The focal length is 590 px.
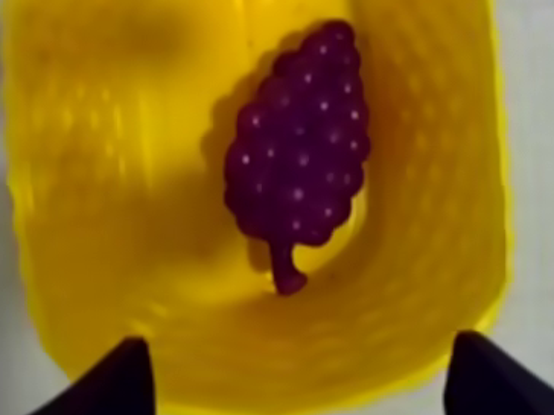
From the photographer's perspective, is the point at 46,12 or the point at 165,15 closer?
the point at 46,12

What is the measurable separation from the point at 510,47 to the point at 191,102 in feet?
0.608

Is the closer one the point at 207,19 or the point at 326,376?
the point at 326,376

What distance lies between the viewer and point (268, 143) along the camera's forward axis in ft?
0.897

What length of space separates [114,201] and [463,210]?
168 mm

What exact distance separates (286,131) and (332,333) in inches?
3.94

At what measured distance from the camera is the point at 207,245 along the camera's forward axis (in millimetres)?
326

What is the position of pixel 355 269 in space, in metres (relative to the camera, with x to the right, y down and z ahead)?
(0.043, 0.034, 0.321)

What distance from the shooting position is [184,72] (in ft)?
1.039

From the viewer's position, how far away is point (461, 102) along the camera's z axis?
9.25 inches

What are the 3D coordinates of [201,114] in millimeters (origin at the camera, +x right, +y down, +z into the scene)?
(-41, -51, 319)

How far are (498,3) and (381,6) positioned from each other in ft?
0.252

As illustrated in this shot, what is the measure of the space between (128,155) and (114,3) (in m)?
0.083

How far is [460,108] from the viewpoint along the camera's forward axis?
23.8 cm

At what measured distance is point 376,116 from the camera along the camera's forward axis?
0.318 meters

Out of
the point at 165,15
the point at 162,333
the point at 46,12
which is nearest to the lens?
the point at 46,12

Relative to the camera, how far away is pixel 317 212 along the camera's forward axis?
280 millimetres

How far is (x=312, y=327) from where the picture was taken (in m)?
0.292

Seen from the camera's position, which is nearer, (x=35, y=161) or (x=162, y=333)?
(x=35, y=161)

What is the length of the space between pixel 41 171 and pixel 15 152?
0.019m

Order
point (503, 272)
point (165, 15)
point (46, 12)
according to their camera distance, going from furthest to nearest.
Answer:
point (165, 15) → point (46, 12) → point (503, 272)

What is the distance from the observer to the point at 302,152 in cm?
27.3

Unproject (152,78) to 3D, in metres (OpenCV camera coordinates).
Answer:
(-0.068, -0.072, 0.316)
